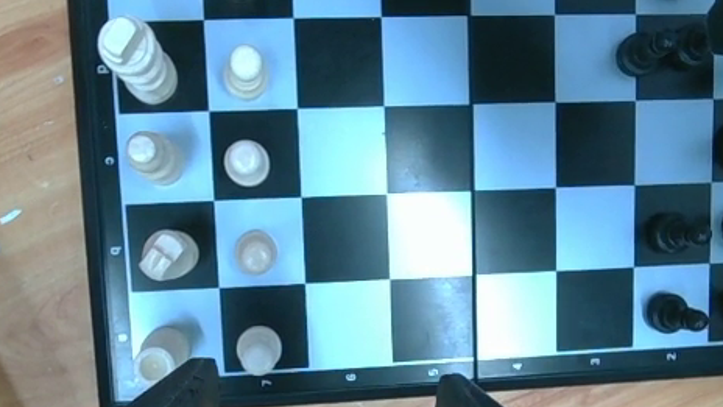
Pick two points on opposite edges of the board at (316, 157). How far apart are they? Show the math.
Actual size ≈ 23.7 cm
Opposite edges: (80, 165), (710, 144)
Apparent size = √((710 − 80)² + (165 − 144)²) = 630 px
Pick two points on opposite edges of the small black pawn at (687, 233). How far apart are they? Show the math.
Actual size ≈ 2.2 cm
Opposite edges: (647, 233), (711, 233)
Apparent size = 711 − 647 = 64 px
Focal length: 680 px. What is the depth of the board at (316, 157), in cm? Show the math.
Depth = focal length × actual size ÷ apparent size = 680 × 23.7 ÷ 630 = 25.6 cm
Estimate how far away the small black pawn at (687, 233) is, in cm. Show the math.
Depth = focal length × actual size ÷ apparent size = 680 × 2.2 ÷ 64 = 23.4 cm
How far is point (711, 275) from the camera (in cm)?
26.4
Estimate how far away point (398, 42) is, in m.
0.242
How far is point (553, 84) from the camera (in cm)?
24.9
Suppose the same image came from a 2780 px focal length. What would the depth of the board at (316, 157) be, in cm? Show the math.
Depth = focal length × actual size ÷ apparent size = 2780 × 23.7 ÷ 630 = 104.6 cm
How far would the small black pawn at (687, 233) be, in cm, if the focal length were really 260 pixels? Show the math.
Depth = focal length × actual size ÷ apparent size = 260 × 2.2 ÷ 64 = 8.9 cm
